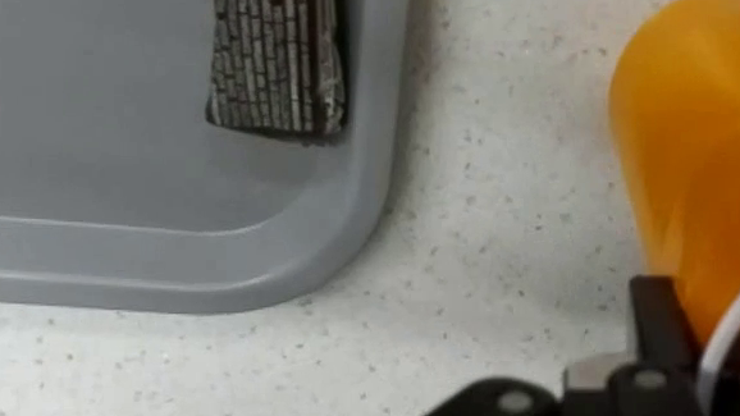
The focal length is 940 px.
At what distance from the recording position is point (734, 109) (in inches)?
6.15

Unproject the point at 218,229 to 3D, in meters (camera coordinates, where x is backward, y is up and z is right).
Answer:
(-0.297, -0.007, -0.046)

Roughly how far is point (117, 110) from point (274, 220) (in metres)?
0.05

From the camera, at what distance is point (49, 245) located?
0.976 ft

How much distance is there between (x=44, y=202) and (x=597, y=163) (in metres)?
0.17

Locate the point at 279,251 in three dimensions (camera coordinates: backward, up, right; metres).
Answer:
(-0.292, -0.013, -0.027)

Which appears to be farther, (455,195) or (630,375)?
(455,195)

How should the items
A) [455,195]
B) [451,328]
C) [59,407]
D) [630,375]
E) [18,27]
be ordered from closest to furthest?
[630,375], [18,27], [455,195], [451,328], [59,407]

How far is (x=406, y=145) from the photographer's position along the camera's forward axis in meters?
0.28

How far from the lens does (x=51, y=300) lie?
30.2cm

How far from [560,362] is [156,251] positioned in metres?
0.14

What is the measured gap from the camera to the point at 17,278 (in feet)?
0.97

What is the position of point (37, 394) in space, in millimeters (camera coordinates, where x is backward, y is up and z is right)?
(-340, -65, -113)

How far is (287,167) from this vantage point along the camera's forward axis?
0.28m

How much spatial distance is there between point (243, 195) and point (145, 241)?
0.113 ft

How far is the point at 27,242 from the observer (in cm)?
29.8

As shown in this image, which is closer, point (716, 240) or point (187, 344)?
point (716, 240)

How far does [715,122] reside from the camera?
15.9cm

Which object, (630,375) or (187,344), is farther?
(187,344)

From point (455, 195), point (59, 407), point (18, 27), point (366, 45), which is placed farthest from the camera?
point (59, 407)

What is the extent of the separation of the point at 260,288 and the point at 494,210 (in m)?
0.08

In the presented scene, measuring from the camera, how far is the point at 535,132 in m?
0.27

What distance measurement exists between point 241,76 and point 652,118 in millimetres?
106
